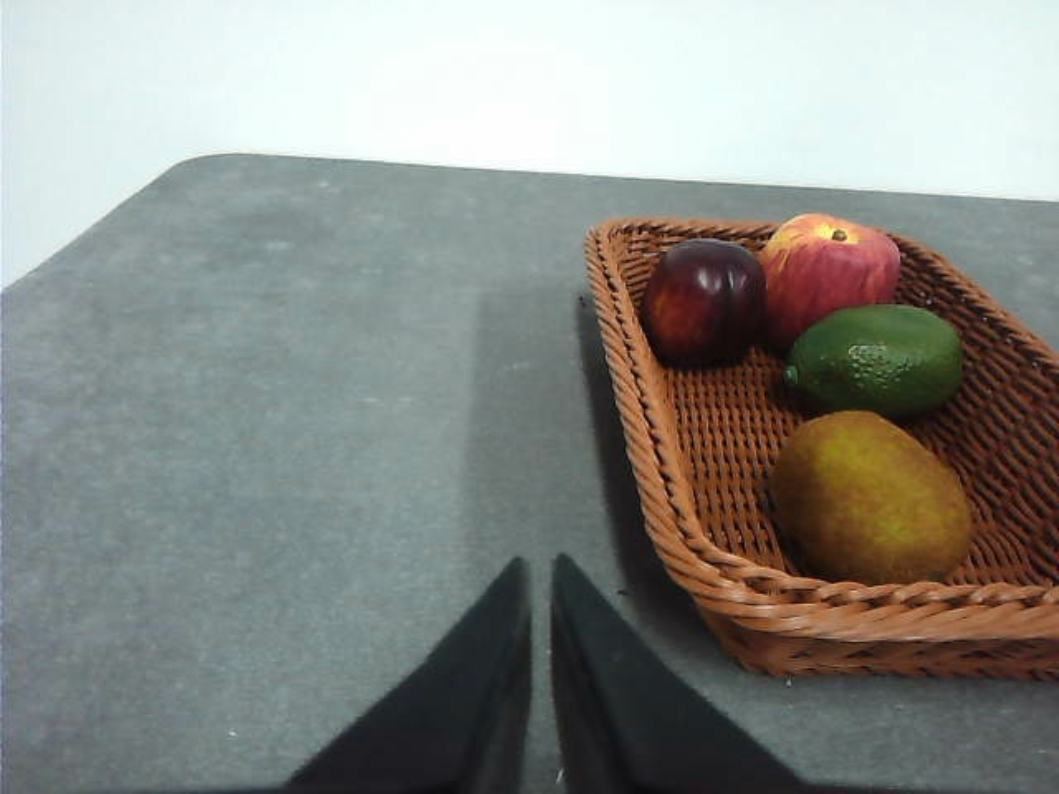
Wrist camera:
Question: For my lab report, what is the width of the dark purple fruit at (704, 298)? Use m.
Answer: 0.061 meters

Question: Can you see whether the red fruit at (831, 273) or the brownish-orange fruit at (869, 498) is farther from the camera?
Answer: The red fruit

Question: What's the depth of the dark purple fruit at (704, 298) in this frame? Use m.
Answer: 0.365 meters

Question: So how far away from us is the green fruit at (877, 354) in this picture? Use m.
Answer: 0.328 meters

